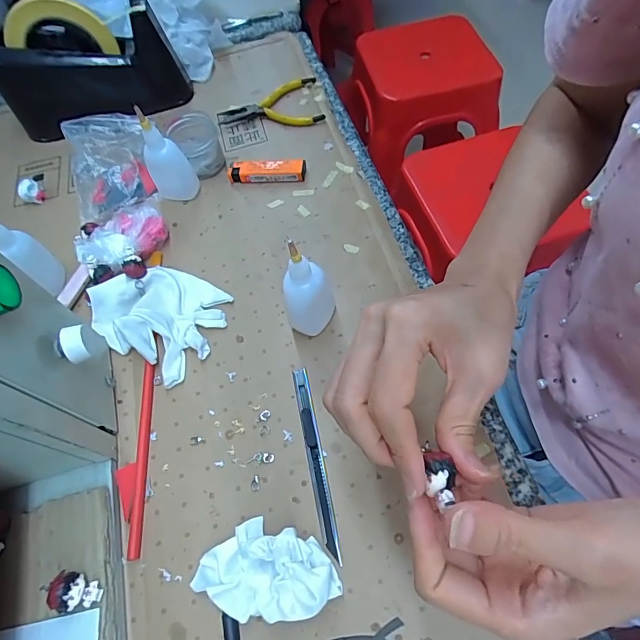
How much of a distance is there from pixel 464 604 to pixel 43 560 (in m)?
0.267

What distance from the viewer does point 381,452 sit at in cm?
20.3

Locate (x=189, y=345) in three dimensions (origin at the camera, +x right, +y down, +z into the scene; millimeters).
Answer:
(-110, 22, 357)

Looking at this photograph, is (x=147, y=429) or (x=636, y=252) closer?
(x=636, y=252)

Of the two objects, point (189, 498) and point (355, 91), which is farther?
point (355, 91)

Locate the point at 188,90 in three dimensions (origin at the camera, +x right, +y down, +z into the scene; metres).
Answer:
(-0.175, -0.306, 0.564)

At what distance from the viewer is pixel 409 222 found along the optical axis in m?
0.844

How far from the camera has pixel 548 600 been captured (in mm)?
172

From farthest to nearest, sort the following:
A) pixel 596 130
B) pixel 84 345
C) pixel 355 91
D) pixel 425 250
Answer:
pixel 355 91, pixel 425 250, pixel 596 130, pixel 84 345

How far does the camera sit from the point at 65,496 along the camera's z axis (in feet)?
0.983

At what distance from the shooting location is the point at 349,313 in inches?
14.25

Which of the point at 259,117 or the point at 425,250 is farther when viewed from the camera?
the point at 425,250

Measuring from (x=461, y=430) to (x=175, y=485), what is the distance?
8.51 inches

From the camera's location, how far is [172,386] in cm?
34.6

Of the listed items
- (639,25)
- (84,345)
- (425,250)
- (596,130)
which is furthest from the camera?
(425,250)

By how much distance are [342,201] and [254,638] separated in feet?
1.183

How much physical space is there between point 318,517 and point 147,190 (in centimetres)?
37.3

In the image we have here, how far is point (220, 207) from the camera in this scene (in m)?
0.443

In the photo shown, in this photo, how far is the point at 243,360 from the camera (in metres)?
0.354

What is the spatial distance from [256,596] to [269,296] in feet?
0.742

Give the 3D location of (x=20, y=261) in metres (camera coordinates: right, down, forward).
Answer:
(-0.265, -0.052, 0.375)

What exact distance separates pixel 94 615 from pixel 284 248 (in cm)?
30.8

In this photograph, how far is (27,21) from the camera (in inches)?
18.50
